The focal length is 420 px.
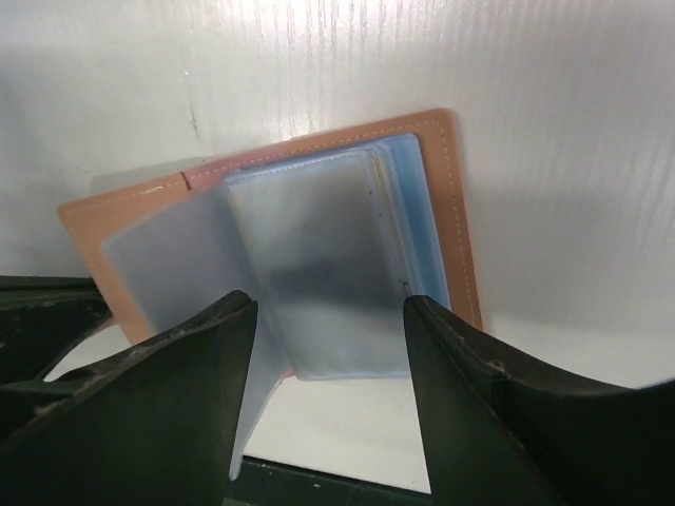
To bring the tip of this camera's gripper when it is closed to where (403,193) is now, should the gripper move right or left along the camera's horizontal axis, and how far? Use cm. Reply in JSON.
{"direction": "right", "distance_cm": 2.5}

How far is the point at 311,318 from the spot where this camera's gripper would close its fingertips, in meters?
0.03

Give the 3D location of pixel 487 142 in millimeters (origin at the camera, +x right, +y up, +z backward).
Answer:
(50, 36, -137)

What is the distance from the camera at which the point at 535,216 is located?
145mm

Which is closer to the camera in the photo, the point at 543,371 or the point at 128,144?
the point at 543,371

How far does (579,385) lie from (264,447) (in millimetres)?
209

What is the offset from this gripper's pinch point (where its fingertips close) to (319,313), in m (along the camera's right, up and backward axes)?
(-0.005, -0.007, -0.021)

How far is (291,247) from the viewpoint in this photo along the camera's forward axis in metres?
0.16

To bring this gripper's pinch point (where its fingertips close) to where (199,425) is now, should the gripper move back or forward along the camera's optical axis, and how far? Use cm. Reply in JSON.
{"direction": "back", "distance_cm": 5.8}

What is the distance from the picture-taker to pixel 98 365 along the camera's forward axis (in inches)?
3.09

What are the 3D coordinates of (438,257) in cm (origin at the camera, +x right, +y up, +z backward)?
(3.7, -0.2, -15.2)

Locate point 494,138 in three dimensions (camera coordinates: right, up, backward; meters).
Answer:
(0.052, 0.038, -0.136)

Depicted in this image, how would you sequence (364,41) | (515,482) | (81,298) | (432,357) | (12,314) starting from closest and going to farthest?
(515,482)
(432,357)
(364,41)
(12,314)
(81,298)

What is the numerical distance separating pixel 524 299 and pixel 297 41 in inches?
4.98

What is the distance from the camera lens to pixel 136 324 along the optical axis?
181 mm

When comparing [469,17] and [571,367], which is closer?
[469,17]

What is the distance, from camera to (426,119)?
136 mm

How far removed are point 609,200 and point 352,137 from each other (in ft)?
0.29

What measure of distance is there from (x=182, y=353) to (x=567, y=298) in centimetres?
14.1

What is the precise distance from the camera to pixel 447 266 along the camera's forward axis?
0.507ft

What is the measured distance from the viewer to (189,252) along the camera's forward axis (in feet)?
0.49

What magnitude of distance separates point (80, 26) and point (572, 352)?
227mm

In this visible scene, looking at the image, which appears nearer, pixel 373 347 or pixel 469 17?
pixel 469 17

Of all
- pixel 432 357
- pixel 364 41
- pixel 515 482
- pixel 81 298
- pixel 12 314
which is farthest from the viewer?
pixel 81 298

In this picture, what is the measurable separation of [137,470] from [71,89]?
152mm

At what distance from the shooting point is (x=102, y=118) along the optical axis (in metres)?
0.16

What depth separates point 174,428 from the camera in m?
0.08
